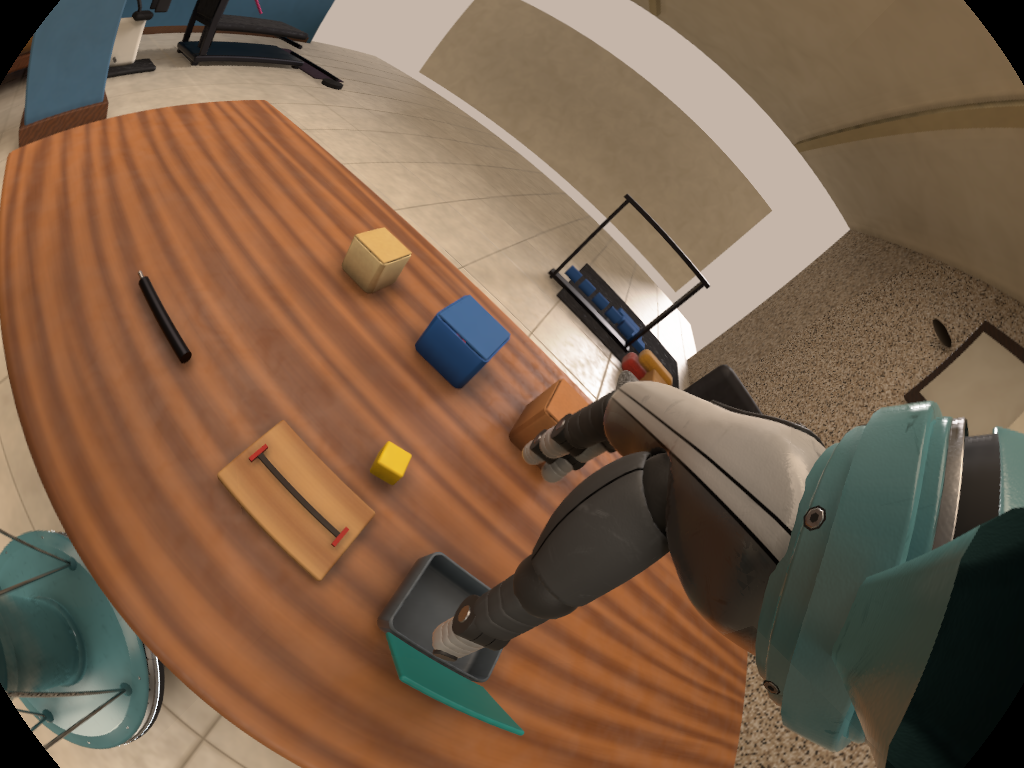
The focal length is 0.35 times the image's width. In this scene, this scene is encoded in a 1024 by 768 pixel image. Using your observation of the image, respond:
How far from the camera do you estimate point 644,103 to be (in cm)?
543.7

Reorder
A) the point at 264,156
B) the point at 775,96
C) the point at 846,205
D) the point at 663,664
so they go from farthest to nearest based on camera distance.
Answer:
the point at 846,205
the point at 775,96
the point at 264,156
the point at 663,664

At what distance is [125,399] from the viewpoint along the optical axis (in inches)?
7.58

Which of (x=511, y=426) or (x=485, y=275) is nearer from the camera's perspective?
(x=511, y=426)

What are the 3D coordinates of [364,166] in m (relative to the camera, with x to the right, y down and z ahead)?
(-1.079, -1.591, 2.126)

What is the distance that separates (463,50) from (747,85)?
7.009 meters

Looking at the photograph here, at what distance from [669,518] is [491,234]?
2.904 meters

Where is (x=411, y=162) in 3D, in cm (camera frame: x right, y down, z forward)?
(-88.0, -194.0, 263.2)

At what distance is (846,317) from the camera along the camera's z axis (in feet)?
6.979

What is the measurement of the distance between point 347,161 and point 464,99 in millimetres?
6920

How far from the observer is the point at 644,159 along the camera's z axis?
6103mm

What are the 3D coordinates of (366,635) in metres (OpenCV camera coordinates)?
(-0.128, 0.222, 0.243)

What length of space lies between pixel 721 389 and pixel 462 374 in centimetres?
77.4

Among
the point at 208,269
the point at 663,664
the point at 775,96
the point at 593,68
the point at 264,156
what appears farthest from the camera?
the point at 593,68

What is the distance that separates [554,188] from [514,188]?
76.95 inches

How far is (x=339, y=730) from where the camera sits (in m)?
0.170

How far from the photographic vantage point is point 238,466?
244 mm

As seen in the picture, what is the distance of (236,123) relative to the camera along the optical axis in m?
0.467

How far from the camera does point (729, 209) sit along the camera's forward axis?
5.919 metres

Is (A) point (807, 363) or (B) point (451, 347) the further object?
(A) point (807, 363)

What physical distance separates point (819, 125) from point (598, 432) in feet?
13.114

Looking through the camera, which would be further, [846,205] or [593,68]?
[593,68]

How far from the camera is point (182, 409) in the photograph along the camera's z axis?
23.5 centimetres
